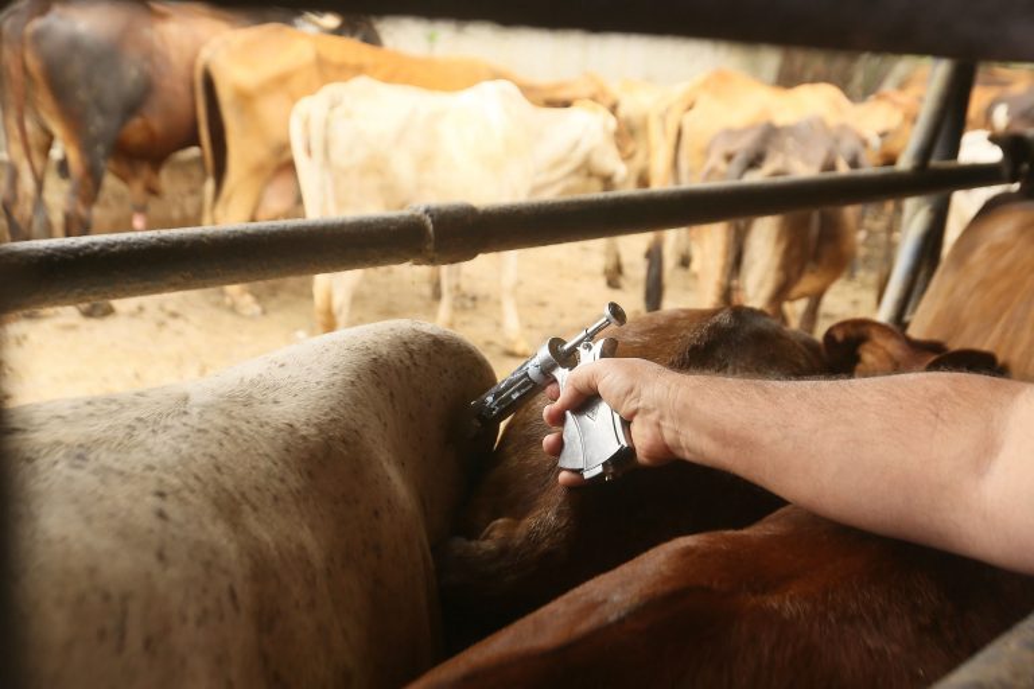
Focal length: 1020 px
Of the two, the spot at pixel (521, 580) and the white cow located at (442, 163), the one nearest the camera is the spot at pixel (521, 580).
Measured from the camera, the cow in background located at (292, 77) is 4.3 meters away.
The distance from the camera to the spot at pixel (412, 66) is 4.5 meters.
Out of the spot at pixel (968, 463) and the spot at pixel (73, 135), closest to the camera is the spot at pixel (968, 463).
